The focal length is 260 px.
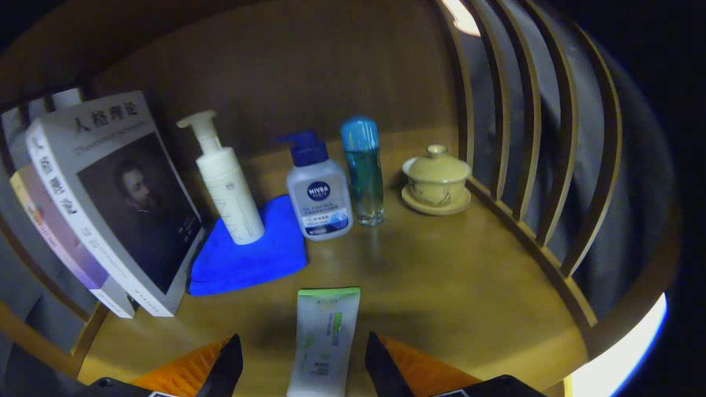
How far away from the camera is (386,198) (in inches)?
14.52

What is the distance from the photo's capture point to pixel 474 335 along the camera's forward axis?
0.537 feet

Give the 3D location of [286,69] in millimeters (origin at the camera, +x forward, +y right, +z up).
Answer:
(286, -74, 194)

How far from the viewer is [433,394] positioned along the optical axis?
67mm

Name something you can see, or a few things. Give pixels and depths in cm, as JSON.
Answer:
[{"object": "wooden back panel", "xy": [301, 71], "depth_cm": 29.0}, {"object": "white pump bottle", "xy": [226, 181], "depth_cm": 24.5}, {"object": "slim blue-capped bottle", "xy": [364, 173], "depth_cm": 27.1}, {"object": "wooden countertop", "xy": [466, 299], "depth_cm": 19.9}, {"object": "blue cloth", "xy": [254, 256], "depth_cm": 24.8}, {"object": "saucer", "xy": [436, 209], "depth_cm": 30.1}]

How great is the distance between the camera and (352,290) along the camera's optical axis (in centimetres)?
22.0

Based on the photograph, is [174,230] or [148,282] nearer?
[148,282]

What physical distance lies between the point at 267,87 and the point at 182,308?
32.3 centimetres

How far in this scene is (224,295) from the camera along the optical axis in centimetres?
22.6

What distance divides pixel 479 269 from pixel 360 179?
16.2cm

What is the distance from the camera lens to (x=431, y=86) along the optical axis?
12.51 inches

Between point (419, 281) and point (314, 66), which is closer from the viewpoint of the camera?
point (419, 281)

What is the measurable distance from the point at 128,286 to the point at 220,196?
0.488ft

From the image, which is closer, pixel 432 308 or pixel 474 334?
pixel 474 334

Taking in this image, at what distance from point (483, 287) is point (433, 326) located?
68mm

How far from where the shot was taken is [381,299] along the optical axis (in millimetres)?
212

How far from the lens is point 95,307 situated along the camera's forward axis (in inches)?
6.91

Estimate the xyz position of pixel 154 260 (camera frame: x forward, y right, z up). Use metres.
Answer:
(0.196, -0.198, -0.064)
